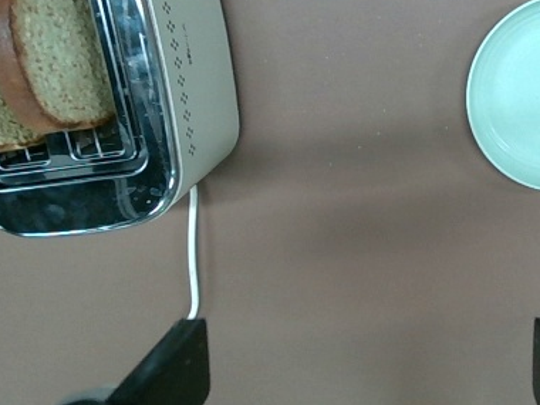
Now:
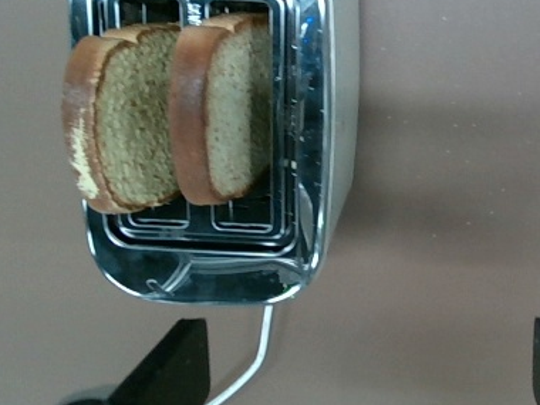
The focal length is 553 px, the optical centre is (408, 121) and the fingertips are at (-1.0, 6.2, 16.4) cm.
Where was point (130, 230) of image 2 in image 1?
[0, 176]
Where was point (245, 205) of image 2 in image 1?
[102, 138]
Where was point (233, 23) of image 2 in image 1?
out of view
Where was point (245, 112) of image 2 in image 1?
[80, 51]
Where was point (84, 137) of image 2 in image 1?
out of view
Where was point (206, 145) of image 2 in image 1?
[27, 73]
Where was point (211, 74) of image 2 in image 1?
[17, 10]
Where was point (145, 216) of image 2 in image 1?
[15, 162]
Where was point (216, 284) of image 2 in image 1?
[88, 211]
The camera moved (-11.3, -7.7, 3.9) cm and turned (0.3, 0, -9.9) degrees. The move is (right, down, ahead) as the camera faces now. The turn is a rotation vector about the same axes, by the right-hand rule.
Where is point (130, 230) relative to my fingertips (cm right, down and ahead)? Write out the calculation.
Match in image 1: (0, 176)
Lens distortion: small
With the camera's turn undone = (0, 176) rotated by (-0.3, 0, 9.9) degrees = (-4, 108)
Shift in x = -4 - 130 = -134 px
Pixels from centre = -4 - 408 = -412 px
Depth = (focal length * move right - pixels from centre * move ahead) / shift = (553 * (-11.3) - (-412) * 3.9) / (-134) = (-6248.9 - (-1606.8)) / (-134) = -4642.1 / (-134) = 34.6 cm
Right of the camera ≈ -17.6 cm
Down from the camera ≈ 6.9 cm
From the fingertips = (right, down, depth) - fingertips = (-17.6, 6.9, 34.6) - (-1.0, 6.2, 16.4) = (-16.6, 0.7, 18.2) cm
Would the fingertips close on that exact spot? no
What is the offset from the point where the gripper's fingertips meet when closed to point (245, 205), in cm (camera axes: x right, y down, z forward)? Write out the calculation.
Match in image 1: (102, 138)
Lens distortion: small
With the camera's turn undone = (102, 138) rotated by (-0.3, 0, 9.9) degrees = (103, 88)
Shift in x = 103 - 245 = -142 px
Pixels from centre = 103 - 408 = -305 px
Depth = (focal length * move right - pixels from centre * move ahead) / shift = (553 * (-11.3) - (-305) * 3.9) / (-142) = (-6248.9 - (-1189.5)) / (-142) = -5059.4 / (-142) = 35.6 cm
Right of the camera = (x - centre x) * depth / focal length = (245 - 408) * 35.6 / 553 = -10.5 cm
Down from the camera = (y - centre y) * depth / focal length = (205 - 121) * 35.6 / 553 = 5.4 cm
From the fingertips = (right, down, depth) - fingertips = (-10.5, 5.4, 35.6) - (-1.0, 6.2, 16.4) = (-9.5, -0.8, 19.2) cm
Would the fingertips close on that exact spot? no
